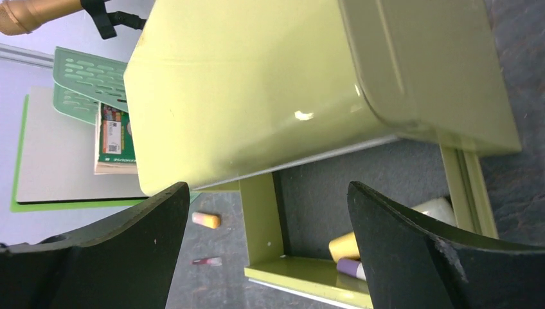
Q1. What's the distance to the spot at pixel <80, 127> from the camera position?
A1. The depth is 558 mm.

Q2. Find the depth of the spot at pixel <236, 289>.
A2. Estimated at 470 mm.

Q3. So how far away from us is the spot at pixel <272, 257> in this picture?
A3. Estimated at 346 mm.

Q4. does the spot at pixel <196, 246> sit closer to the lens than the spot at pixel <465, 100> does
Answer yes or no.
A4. No.

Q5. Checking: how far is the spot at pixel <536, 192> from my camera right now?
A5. Roughly 180 mm from the viewpoint.

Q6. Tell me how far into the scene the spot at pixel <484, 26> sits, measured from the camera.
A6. It's 196 mm away.

